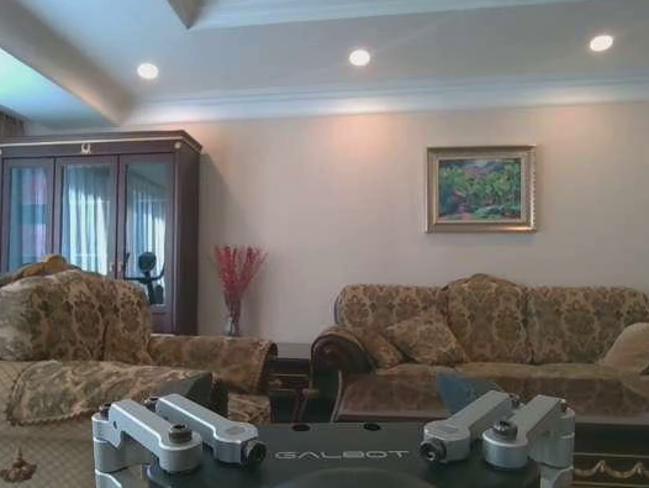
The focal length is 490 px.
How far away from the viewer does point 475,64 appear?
340.5 centimetres

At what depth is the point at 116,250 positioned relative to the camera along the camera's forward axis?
3.346 metres

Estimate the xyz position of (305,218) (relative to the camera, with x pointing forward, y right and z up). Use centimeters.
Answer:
(368.2, -14.8, 19.1)

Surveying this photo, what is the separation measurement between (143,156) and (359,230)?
5.382 ft

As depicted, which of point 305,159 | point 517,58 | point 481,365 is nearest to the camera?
point 481,365

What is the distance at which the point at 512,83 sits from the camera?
3.607 m

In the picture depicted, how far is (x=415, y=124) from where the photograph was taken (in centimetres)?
368.3

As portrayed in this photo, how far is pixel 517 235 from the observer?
3.535m

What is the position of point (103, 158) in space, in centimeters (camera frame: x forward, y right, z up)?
(343.7, -159.3, 61.1)

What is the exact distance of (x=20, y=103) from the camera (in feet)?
11.351

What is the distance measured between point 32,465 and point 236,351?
101.5cm

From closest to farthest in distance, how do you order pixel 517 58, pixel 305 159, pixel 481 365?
pixel 481 365, pixel 517 58, pixel 305 159

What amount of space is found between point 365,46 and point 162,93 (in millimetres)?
1670

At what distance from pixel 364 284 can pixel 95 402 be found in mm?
2312

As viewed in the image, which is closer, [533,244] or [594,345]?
[594,345]

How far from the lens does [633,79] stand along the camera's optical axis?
11.665 ft

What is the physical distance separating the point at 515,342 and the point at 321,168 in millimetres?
1826

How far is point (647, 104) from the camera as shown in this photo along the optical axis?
3551 mm

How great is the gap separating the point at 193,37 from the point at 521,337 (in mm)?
2796

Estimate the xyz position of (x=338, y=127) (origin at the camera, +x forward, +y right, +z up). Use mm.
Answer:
(3732, 103, 872)

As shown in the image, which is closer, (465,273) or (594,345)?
(594,345)

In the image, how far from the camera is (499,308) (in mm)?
3221

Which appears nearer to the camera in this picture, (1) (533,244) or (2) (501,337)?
(2) (501,337)
